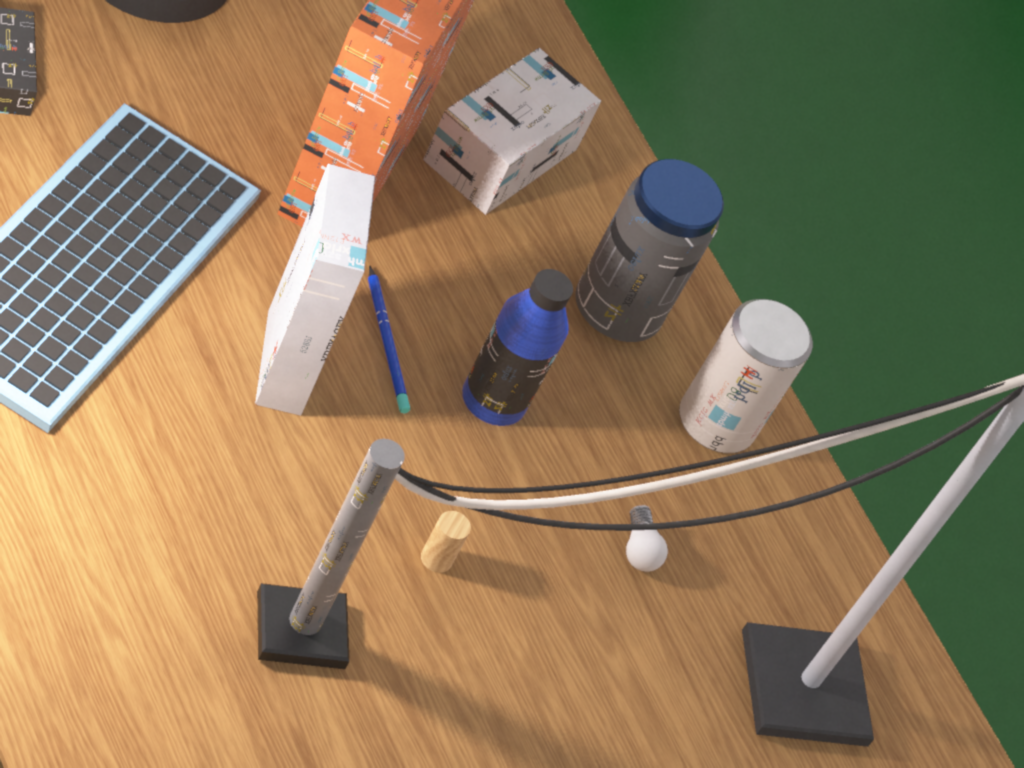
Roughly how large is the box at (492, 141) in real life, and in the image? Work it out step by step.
Real size ≈ 14.0 cm
Edge pixels: (443, 177), (578, 81)
Size in pixels = √((578 − 443)² + (177 − 81)²) = 166 px
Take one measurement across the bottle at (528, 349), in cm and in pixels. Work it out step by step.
Real size ≈ 5.1 cm
Edge pixels: (491, 331), (552, 361)
Size in pixels = √((552 − 491)² + (361 − 331)²) = 68 px
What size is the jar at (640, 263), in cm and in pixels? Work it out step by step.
Real size ≈ 15.7 cm
Edge pixels: (601, 332), (696, 167)
Size in pixels = √((696 − 601)² + (332 − 167)²) = 190 px
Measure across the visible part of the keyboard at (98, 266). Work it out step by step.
Real size ≈ 13.3 cm
Edge pixels: (26, 202), (152, 315)
Size in pixels = √((152 − 26)² + (315 − 202)²) = 169 px
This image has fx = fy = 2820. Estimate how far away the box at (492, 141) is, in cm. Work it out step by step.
Distance = focal length × real size ÷ size in pixels = 2820 × 14.0 ÷ 166 = 237.8 cm
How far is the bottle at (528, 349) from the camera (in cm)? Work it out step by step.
Distance = focal length × real size ÷ size in pixels = 2820 × 5.1 ÷ 68 = 211.5 cm
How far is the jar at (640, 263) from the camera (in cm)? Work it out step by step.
Distance = focal length × real size ÷ size in pixels = 2820 × 15.7 ÷ 190 = 233.0 cm
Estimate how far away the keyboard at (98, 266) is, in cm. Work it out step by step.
Distance = focal length × real size ÷ size in pixels = 2820 × 13.3 ÷ 169 = 221.9 cm
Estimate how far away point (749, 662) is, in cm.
210.1
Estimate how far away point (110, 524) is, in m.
2.00
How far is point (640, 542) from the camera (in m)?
2.11
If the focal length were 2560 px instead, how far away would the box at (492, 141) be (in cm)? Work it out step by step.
Distance = focal length × real size ÷ size in pixels = 2560 × 14.0 ÷ 166 = 215.9 cm
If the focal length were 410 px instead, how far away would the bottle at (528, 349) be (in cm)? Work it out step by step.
Distance = focal length × real size ÷ size in pixels = 410 × 5.1 ÷ 68 = 30.8 cm
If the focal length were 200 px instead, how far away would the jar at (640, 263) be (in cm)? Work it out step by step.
Distance = focal length × real size ÷ size in pixels = 200 × 15.7 ÷ 190 = 16.5 cm
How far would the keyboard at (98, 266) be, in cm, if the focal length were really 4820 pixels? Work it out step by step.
Distance = focal length × real size ÷ size in pixels = 4820 × 13.3 ÷ 169 = 379.3 cm
